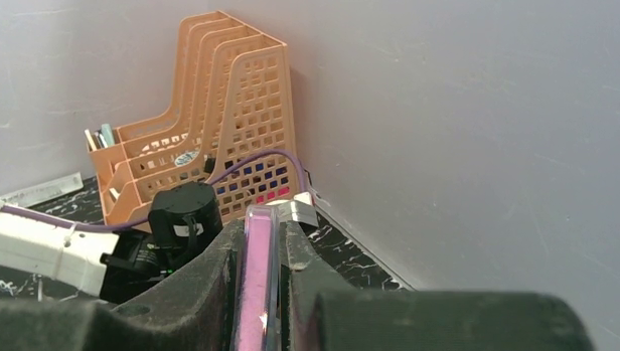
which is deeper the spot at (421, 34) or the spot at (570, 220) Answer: The spot at (421, 34)
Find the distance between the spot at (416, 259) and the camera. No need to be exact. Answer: 23 inches
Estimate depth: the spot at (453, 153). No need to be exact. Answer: 19 inches
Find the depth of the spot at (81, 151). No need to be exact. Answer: 35 inches
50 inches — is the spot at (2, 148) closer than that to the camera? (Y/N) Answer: Y
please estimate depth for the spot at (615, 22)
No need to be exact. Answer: 12 inches
